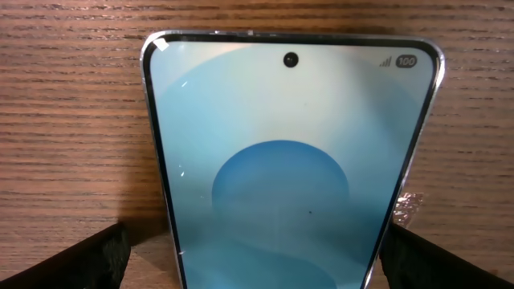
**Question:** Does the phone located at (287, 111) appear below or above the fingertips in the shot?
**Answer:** The phone located at (287, 111) appears above the fingertips in the shot.

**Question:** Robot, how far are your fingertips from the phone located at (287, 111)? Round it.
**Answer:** 5 cm away.

